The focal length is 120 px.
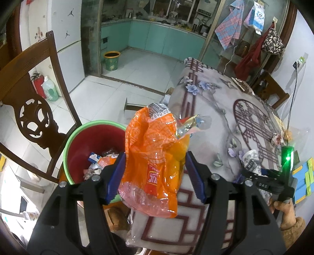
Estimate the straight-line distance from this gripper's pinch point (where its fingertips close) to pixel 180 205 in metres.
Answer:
0.149

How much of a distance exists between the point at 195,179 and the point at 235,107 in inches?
19.77

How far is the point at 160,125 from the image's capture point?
0.346ft

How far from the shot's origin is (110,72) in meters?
1.673

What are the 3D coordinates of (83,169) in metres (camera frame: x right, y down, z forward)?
(-0.270, 0.171, 0.363)

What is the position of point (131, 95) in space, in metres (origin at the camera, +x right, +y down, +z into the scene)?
(-0.308, -0.350, 1.443)

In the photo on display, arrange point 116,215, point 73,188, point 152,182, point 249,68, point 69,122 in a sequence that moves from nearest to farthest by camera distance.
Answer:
point 73,188
point 152,182
point 116,215
point 249,68
point 69,122

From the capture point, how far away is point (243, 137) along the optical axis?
0.346 m

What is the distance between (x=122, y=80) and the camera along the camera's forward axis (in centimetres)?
159.2

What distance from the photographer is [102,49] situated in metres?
1.563

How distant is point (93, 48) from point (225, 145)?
1.760 meters

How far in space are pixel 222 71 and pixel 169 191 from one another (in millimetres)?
1349

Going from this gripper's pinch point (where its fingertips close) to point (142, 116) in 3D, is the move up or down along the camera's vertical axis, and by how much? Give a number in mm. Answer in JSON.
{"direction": "up", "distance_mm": 41}

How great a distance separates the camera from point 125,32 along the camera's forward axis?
76.49 inches

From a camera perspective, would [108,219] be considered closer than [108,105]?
Yes

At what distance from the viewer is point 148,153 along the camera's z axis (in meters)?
0.095

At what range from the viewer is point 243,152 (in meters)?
0.307

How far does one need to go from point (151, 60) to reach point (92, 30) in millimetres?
1351

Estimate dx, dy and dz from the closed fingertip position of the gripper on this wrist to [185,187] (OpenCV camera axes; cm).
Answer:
(6.1, 9.8, 9.0)

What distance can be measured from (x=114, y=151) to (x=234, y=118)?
1.563ft

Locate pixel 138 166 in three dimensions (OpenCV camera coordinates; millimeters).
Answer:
(-15, 38, 102)

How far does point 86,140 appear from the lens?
1.197 ft

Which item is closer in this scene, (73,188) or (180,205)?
(73,188)

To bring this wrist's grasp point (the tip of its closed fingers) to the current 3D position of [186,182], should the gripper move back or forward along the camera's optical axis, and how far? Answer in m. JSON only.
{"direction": "forward", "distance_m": 0.097}

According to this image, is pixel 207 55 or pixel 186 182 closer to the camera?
pixel 186 182

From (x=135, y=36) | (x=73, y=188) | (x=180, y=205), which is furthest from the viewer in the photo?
(x=135, y=36)

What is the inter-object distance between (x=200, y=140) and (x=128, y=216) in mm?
428
